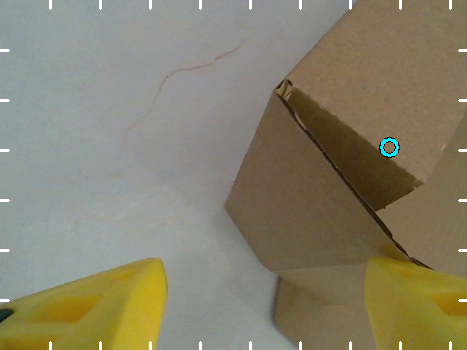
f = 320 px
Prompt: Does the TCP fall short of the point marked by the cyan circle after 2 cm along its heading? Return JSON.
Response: {"answer": false}

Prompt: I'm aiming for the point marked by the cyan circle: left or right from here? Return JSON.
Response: {"answer": "right"}

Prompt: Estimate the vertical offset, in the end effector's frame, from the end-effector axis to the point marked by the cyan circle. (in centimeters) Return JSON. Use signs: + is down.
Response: {"down_cm": -3.7}

